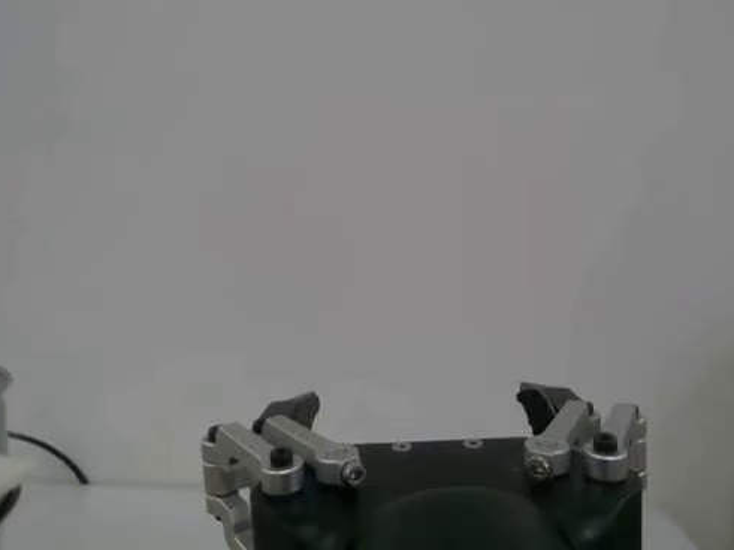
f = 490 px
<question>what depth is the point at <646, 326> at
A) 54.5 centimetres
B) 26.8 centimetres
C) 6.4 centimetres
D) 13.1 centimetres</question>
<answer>A</answer>
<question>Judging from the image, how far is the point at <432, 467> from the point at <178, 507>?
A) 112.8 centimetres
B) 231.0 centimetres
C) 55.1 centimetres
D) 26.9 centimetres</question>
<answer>C</answer>
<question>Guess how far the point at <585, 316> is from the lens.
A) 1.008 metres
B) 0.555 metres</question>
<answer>B</answer>
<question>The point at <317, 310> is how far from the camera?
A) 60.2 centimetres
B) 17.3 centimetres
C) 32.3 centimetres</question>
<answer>A</answer>
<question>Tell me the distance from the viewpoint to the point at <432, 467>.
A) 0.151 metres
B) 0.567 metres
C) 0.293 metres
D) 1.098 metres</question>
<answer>A</answer>
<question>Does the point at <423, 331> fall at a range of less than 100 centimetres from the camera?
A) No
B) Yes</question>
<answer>B</answer>
